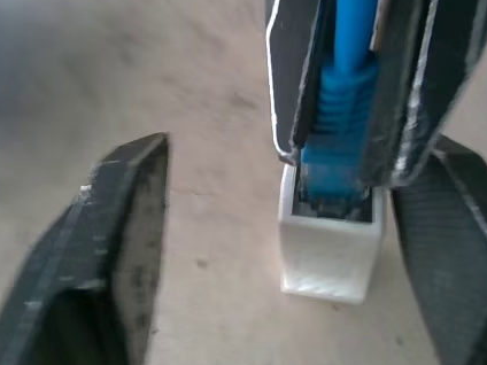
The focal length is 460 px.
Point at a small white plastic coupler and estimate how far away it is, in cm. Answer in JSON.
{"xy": [329, 249], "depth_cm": 9.1}
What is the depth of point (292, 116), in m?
0.069
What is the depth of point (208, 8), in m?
0.179
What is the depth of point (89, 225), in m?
0.067
